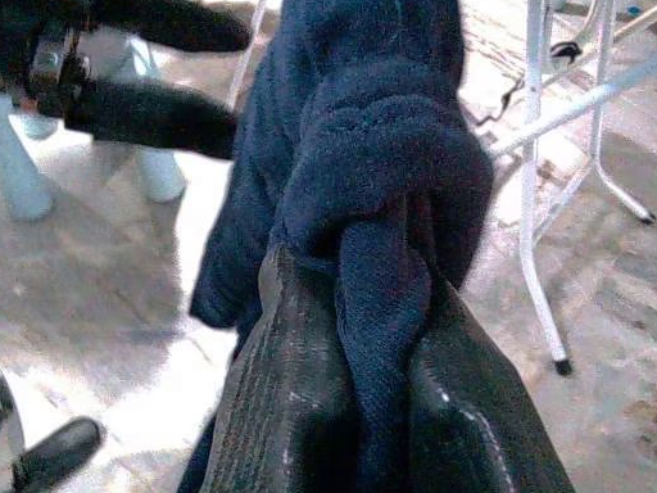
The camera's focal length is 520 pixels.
Q1. Is the point at 3,227 further away from the camera than the point at 393,30?
A1. yes

Q2. What is the depth value of the point at 231,376? [centimetres]
A2. 6.4 cm

Q3. Estimate the distance that separates the point at 393,30 and the point at 181,200. [centimetres]
A3. 102.7 cm

